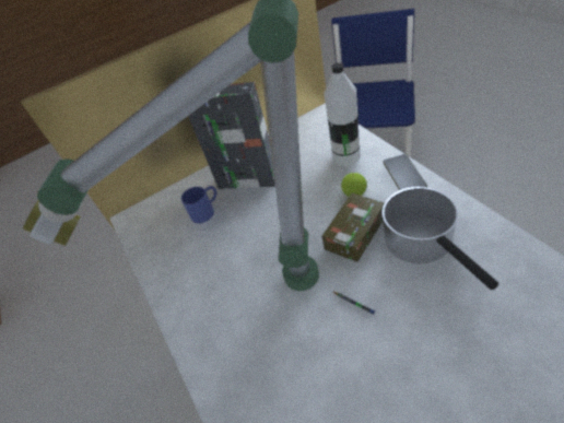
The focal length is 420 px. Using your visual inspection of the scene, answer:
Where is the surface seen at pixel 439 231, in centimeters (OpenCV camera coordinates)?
(40.0, 5.0, 106.4)

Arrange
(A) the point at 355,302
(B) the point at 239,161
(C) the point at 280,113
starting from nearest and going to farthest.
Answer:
(C) the point at 280,113
(A) the point at 355,302
(B) the point at 239,161

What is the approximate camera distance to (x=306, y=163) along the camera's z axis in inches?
53.17

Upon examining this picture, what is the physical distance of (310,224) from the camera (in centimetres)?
116.7

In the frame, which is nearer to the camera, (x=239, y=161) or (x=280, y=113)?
(x=280, y=113)

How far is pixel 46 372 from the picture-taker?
2073 mm

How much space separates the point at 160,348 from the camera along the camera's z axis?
6.709ft

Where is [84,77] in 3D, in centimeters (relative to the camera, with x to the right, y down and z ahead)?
(-50.7, -34.6, 108.5)

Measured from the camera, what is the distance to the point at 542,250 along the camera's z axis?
3.201ft

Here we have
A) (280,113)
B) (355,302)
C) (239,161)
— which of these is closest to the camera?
(280,113)

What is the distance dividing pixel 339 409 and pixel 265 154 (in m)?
0.696

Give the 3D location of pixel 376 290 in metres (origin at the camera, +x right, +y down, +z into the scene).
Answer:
(0.223, 0.185, 0.987)

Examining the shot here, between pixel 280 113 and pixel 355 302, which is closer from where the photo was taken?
pixel 280 113

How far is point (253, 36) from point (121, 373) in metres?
1.881

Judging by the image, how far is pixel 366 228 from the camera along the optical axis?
1.043 meters

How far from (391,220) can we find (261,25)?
2.243ft

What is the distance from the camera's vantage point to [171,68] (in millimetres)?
1191

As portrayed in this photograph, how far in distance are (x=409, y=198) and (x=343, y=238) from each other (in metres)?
0.207

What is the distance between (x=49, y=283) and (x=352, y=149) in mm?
2096

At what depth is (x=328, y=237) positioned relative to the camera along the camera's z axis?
1047 mm

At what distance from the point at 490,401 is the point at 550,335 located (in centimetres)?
19.5

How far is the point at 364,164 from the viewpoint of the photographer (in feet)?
4.248
